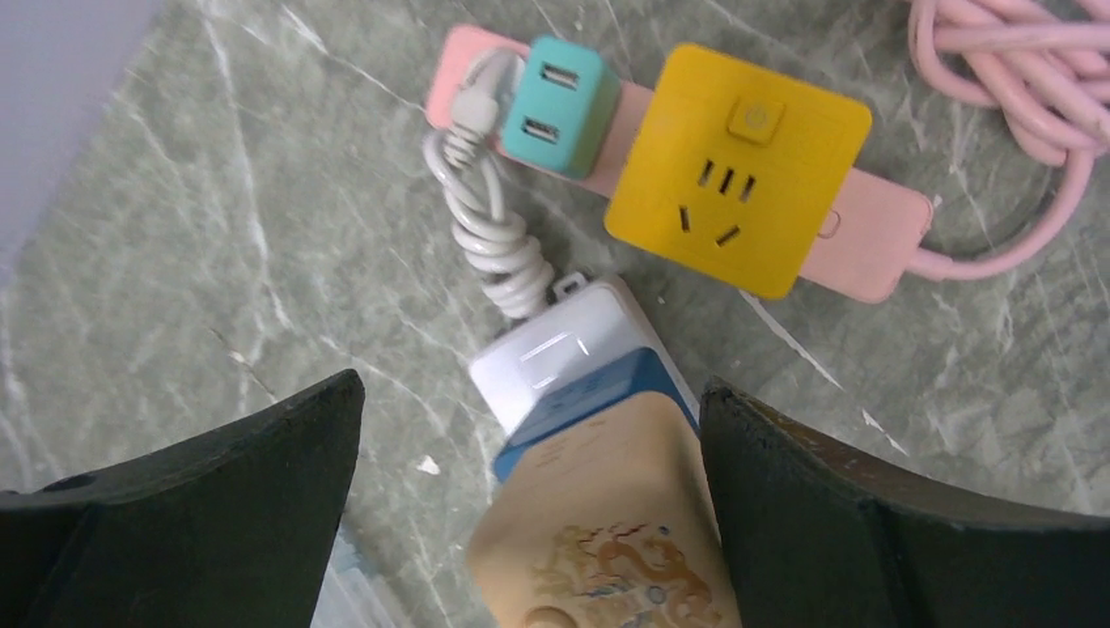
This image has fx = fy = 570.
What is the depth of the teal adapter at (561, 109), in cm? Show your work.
Actual size: about 4.0 cm
Endpoints: (541, 168), (584, 47)
Size in pixels = sqrt((584 - 541)^2 + (168 - 47)^2) = 128 px
Distance from the camera = focal length * actual size / size in pixels = 570 * 4.0 / 128 = 17.8 cm
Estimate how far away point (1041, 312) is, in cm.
22.5
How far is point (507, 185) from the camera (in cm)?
26.7
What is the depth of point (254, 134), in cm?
29.3
